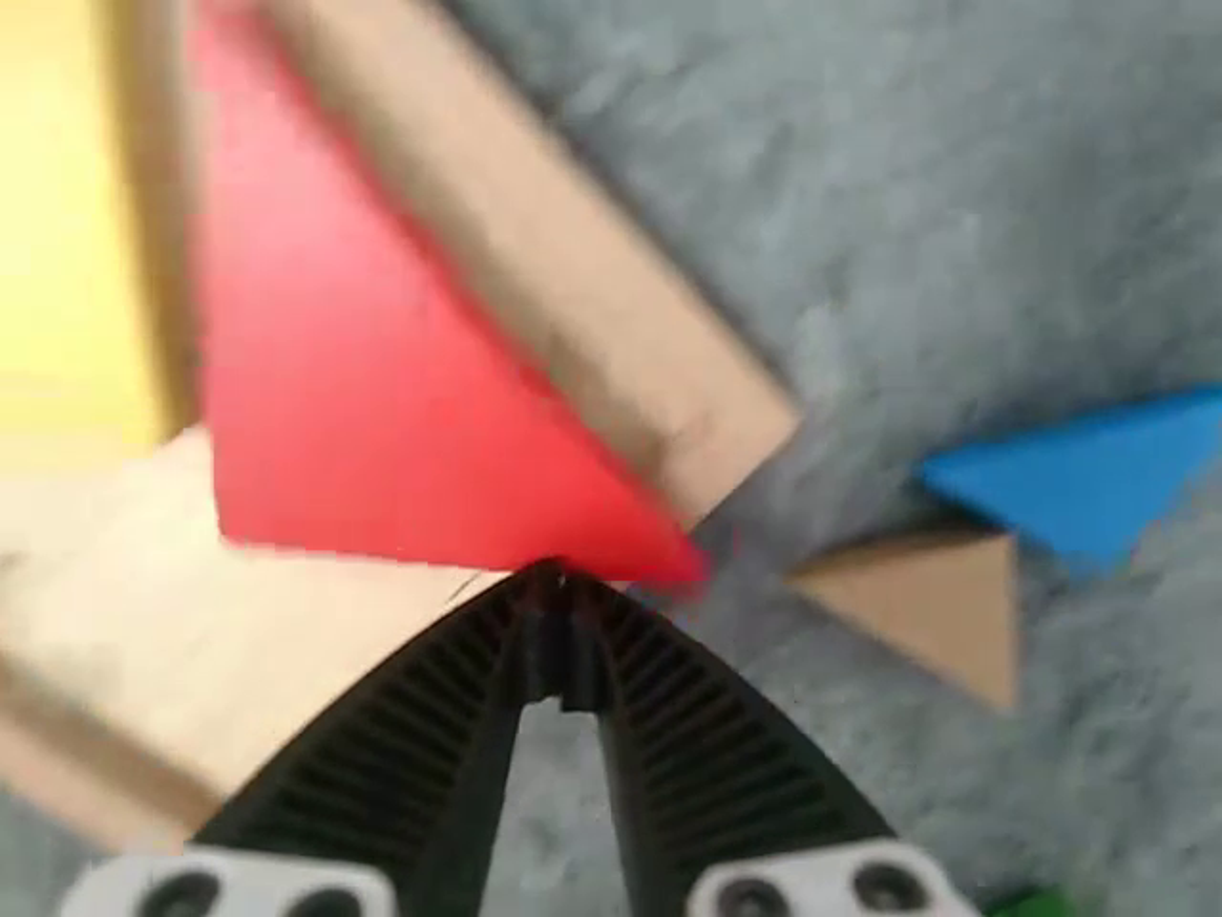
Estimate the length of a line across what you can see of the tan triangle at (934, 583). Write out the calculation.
True size ≈ 2.2 cm
Endpoints: (897, 648), (968, 528)
Apparent size = √((968 - 897)² + (648 - 528)²) = 139 px
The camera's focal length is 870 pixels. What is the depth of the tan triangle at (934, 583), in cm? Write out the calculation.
Depth = focal length · true size / apparent size = 870 · 2.2 / 139 = 13.8 cm
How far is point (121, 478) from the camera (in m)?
0.123
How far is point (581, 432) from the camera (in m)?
0.122
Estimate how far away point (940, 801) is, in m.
0.157
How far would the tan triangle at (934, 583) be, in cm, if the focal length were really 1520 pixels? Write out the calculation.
Depth = focal length · true size / apparent size = 1520 · 2.2 / 139 = 24.1 cm
